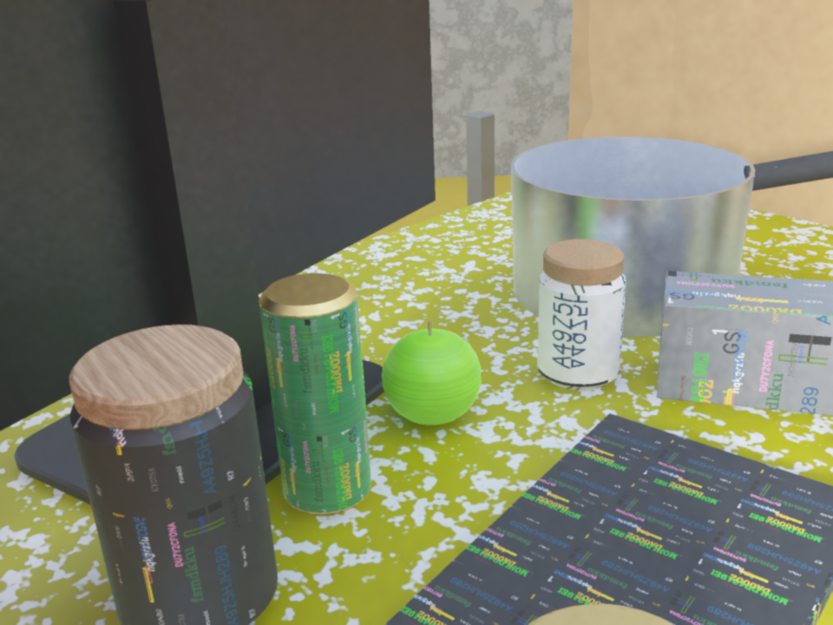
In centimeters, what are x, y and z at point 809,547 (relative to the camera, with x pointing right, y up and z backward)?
(20.1, -12.0, -44.4)

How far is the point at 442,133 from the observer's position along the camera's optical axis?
3269 mm

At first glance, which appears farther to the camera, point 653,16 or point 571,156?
point 653,16

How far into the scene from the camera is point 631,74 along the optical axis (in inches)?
40.60

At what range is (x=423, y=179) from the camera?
770 millimetres

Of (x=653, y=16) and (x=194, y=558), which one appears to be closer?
(x=194, y=558)

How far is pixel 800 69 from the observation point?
88.3cm

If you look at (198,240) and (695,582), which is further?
(198,240)

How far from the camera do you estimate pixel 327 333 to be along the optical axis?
45.4 cm

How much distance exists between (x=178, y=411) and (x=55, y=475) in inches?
8.68

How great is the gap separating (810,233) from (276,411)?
647mm

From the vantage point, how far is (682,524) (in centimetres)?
46.4

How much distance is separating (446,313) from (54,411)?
1.054 feet

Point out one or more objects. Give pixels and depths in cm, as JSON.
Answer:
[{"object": "pot", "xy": [641, 224], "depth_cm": 65.3}]

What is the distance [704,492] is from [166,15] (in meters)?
0.396

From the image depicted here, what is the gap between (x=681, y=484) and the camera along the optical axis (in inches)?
19.54

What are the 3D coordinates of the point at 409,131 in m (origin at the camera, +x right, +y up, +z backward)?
(-0.006, 0.154, -0.737)

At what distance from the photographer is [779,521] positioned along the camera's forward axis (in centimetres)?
46.4
